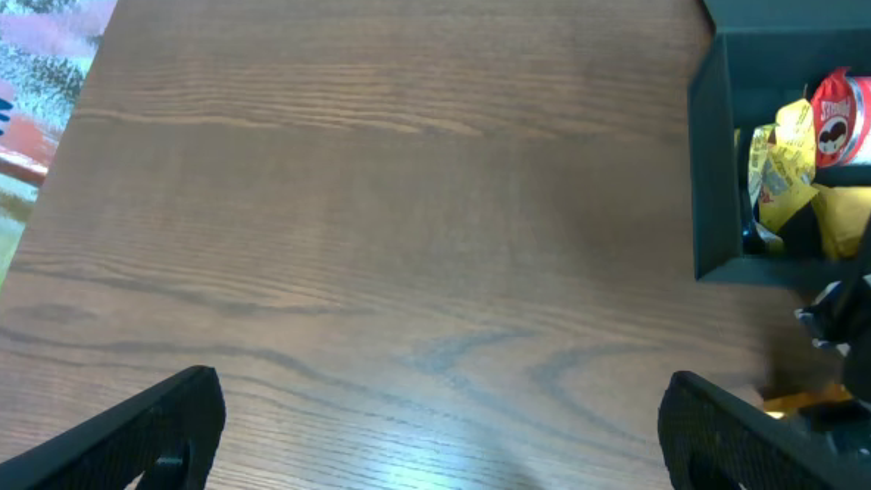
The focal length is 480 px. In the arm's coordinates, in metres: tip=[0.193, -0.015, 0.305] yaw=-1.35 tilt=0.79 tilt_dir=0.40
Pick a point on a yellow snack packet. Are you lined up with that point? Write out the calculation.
Yellow snack packet: pixel (789, 193)
Where the gripper would land if it went straight down: (502, 387)
Error right in the image ≈ 0.223 m
Error up in the image ≈ 0.141 m
Image right, in the arm's axes = (cos(yaw), sin(yaw)) = (cos(-1.35), sin(-1.35)) = (0.219, -0.976)
Image up, in the arm's axes = (-sin(yaw), cos(yaw)) = (0.976, 0.219)
Move = error right * image right + error up * image up = 0.223 * (0.219, -0.976) + 0.141 * (0.976, 0.219) = (0.186, -0.187) m
Target = tip + move = (0.193, -0.015) + (0.186, -0.187) = (0.379, -0.202) m
Length of the move = sqrt(0.186^2 + (-0.187)^2) = 0.264 m
Lined up (within 0.02 m)? 0.264 >= 0.02, so no
